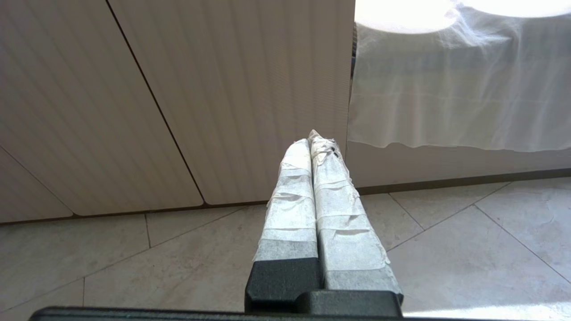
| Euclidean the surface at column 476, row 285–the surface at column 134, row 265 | 90.0 cm |
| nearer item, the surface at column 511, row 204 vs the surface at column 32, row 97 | The surface at column 32, row 97 |
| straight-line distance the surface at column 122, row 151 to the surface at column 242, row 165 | 29.9 cm |
